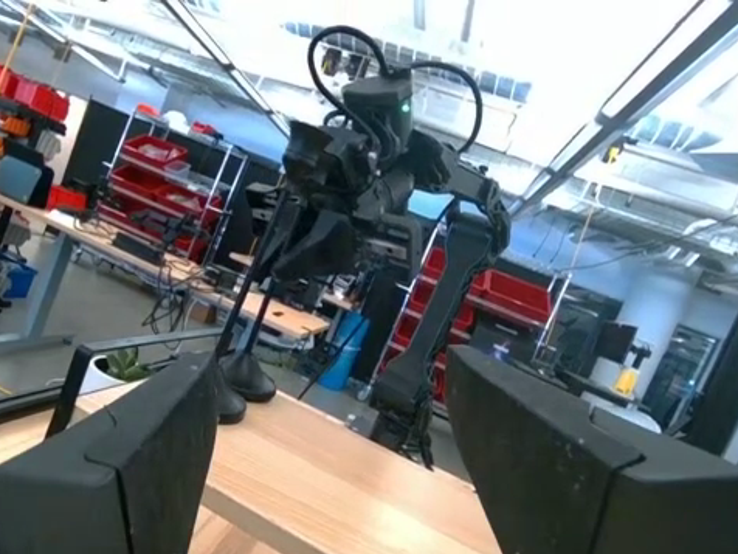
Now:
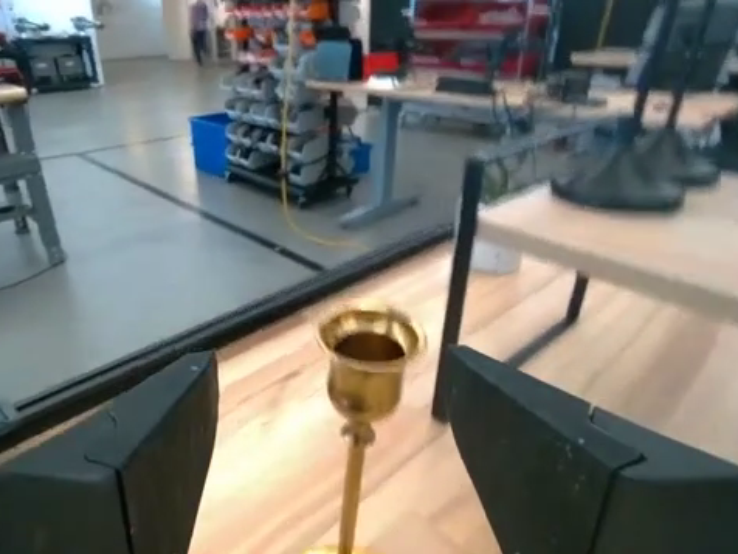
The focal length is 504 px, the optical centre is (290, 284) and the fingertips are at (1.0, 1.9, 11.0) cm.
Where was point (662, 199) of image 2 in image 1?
[231, 409]
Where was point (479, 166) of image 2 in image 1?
[88, 356]
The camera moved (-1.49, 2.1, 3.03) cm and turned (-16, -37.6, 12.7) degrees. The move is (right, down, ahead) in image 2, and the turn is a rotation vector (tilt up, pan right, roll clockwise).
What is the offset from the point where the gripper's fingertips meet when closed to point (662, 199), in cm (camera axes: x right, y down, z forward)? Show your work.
Match in image 1: (231, 409)
Lens distortion: too large to triangulate
Depth ≈ 26.8 cm
Right of the camera ≈ 20.0 cm
Down from the camera ≈ -4.6 cm
Offset = (right, down, depth) - fingertips = (20.0, -4.6, 26.8) - (1.0, 1.9, 11.0) = (19.0, -6.5, 15.8) cm
Between the fingers? no
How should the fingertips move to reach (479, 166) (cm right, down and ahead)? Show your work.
Match in image 1: (88, 356)
Lens distortion: small
Without the rotation = (88, 356) rotated by (16, 37.6, -12.7) degrees = (436, 214)
Parallax in y = 214 - 166 = 48 px
Pixels from centre = 214 - 284 = -70 px
Depth = (focal length · move down - pixels from centre · move ahead) / parallax = (504 · 2.1 - (-70) · 3.03) / 48 = (1058.4 - (-212.1)) / 48 = 1270.5 / 48 = 26.5 cm
Right of the camera = (x - centre x) · depth / focal length = (479 - 290) · 26.5 / 504 = 9.9 cm
Down from the camera = (y - centre y) · depth / focal length = (166 - 284) · 26.5 / 504 = -6.2 cm
Offset = (right, down, depth) - fingertips = (9.9, -6.2, 26.5) - (1.0, 1.9, 11.0) = (8.9, -8.1, 15.5) cm
Between the fingers? no
